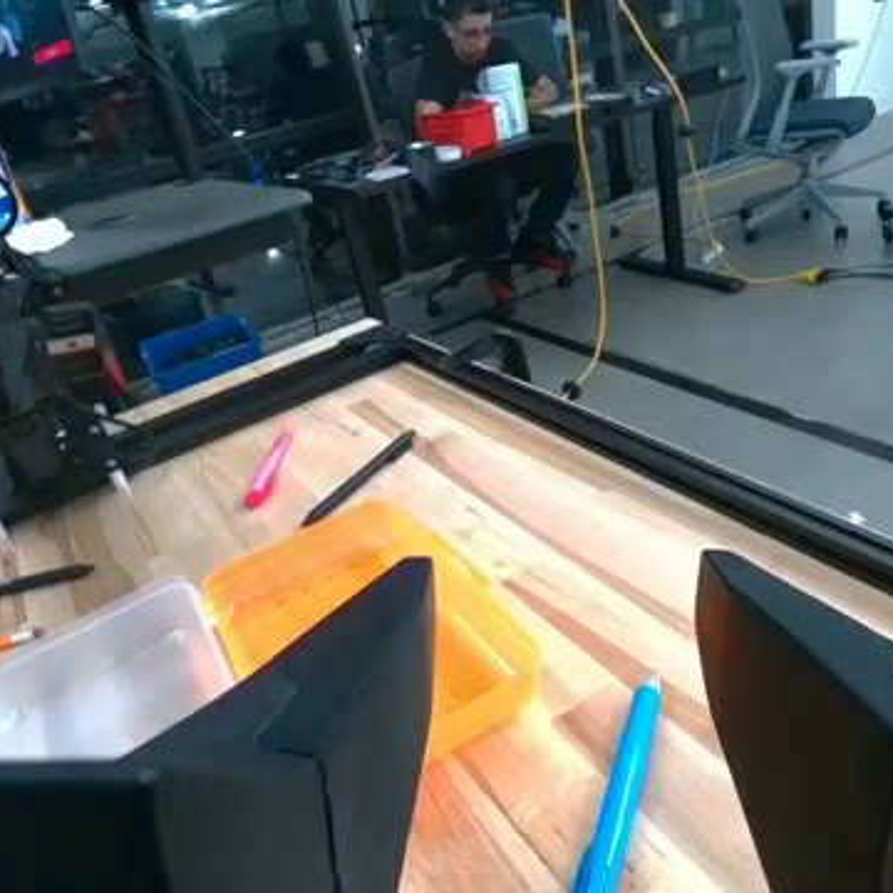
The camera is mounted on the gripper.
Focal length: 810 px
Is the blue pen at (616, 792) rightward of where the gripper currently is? Yes.
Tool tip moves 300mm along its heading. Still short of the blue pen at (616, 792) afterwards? No.
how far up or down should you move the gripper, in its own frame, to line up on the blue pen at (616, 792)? Down 196mm.
